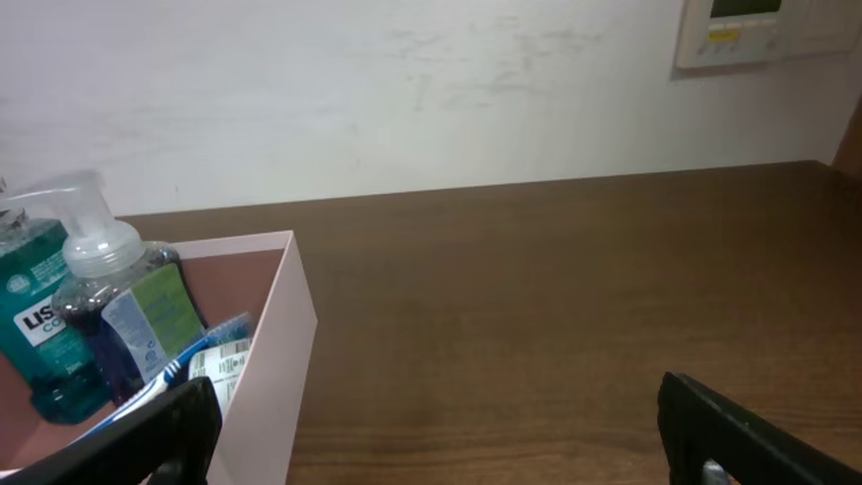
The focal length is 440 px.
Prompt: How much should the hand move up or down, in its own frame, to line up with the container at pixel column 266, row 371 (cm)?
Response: Shift 9.8 cm down.

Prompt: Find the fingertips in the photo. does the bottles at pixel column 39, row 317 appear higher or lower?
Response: In the photo, the bottles at pixel column 39, row 317 appears higher than the fingertips.

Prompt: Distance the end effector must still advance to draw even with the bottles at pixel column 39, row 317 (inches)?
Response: About 6.1 in, forward only.

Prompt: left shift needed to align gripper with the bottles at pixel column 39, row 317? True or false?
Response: True

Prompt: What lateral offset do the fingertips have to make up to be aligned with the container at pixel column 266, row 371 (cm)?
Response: Best guess: 9.2 cm left.

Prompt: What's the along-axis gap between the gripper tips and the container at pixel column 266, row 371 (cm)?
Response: Around 12.2 cm to go.

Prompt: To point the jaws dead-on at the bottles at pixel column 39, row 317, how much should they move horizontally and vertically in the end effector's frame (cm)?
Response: Go 24.6 cm left and 8.6 cm down.

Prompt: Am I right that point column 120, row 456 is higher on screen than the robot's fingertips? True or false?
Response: False.

